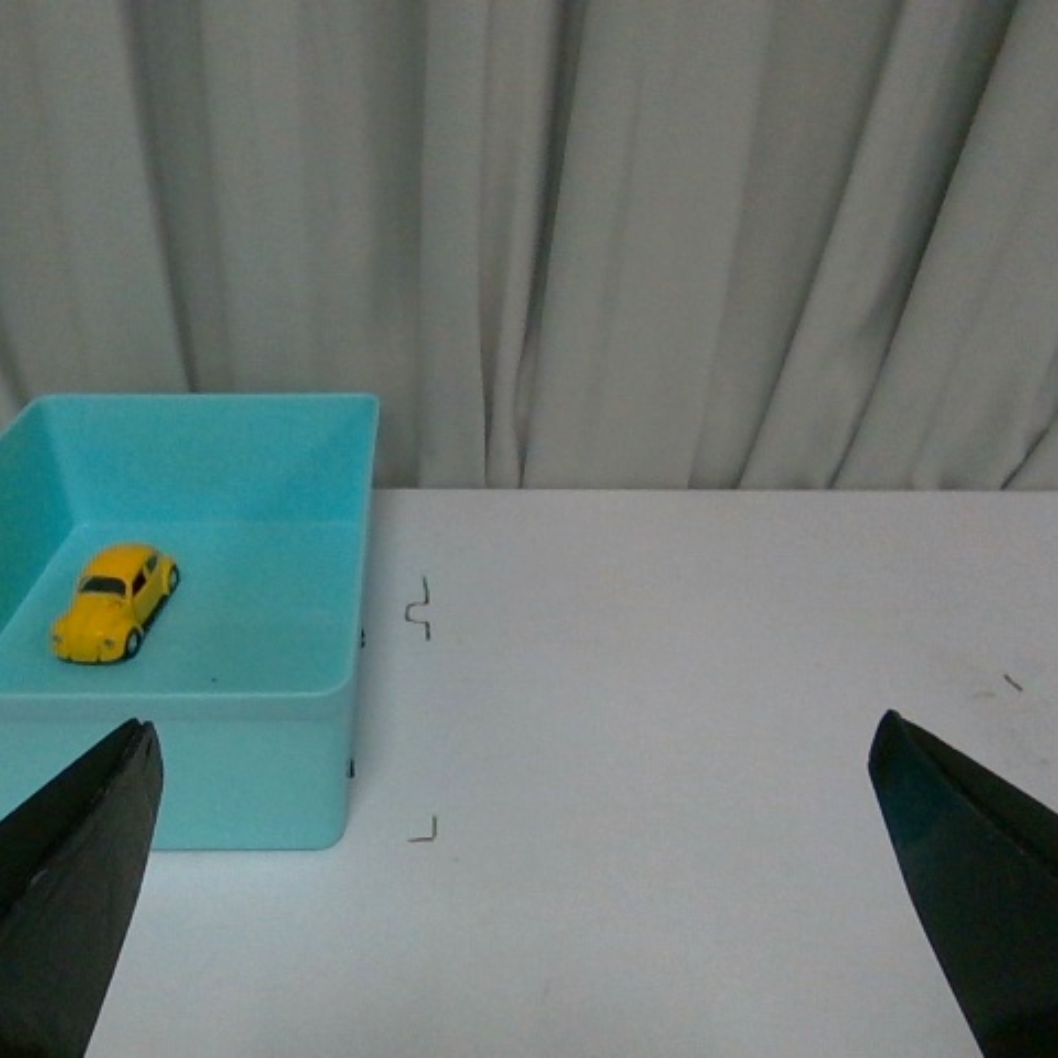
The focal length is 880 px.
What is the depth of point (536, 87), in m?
0.511
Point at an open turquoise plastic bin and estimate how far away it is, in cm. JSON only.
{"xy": [314, 452], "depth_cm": 61.1}
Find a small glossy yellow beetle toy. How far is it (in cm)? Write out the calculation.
Position in the image: (115, 602)
Opposite edges: (81, 665), (147, 545)
Apparent size = √((147 - 81)² + (665 - 545)²) = 137 px
True size ≈ 8.0 cm
Depth = focal length × true size / apparent size = 880 × 8.0 / 137 = 51.4 cm
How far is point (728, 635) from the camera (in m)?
0.552
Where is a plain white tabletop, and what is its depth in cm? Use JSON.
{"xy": [710, 728], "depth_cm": 47.7}
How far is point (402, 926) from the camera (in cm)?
37.0
